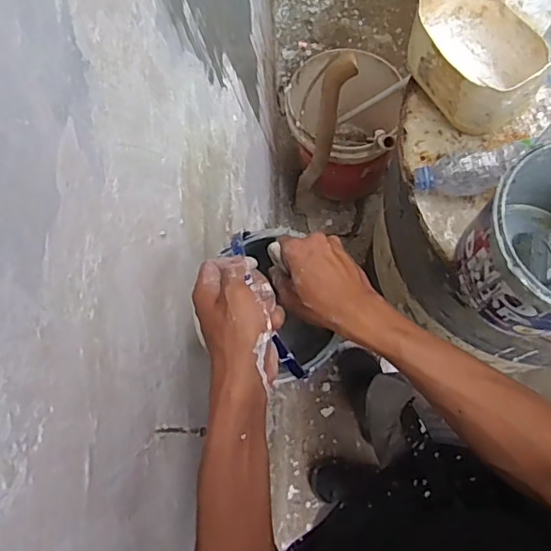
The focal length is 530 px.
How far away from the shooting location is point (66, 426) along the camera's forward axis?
358 millimetres

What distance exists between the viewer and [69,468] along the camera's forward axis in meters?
0.362

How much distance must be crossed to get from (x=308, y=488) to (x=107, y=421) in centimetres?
118.7

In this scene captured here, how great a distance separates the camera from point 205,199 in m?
0.731

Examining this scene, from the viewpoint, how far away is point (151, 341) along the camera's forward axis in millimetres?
517

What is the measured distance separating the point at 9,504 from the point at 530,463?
13.56 inches

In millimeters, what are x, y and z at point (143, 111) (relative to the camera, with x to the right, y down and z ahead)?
(-120, -155, 505)

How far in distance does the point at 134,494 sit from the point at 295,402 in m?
1.059

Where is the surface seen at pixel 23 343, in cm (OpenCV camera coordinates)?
(-12.8, 3.3, 31.0)

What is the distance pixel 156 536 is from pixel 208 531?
5.32 inches

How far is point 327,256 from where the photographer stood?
0.488 m

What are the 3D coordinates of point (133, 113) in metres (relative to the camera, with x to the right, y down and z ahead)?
(-0.121, -0.144, 0.475)

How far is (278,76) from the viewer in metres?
1.822

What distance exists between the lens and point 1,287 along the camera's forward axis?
0.953ft

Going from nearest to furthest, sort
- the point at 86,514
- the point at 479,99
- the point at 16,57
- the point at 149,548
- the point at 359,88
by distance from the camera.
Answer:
1. the point at 16,57
2. the point at 86,514
3. the point at 149,548
4. the point at 479,99
5. the point at 359,88

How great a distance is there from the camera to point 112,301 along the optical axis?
427 millimetres

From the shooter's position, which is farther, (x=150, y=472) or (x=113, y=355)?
(x=150, y=472)

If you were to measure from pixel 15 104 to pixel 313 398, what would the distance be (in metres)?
1.342

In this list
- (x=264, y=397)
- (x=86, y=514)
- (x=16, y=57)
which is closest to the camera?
(x=16, y=57)

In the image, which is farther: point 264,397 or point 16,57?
point 264,397

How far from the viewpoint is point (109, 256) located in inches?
16.63

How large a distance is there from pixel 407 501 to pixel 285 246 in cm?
27.1

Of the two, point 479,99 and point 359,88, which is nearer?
point 479,99
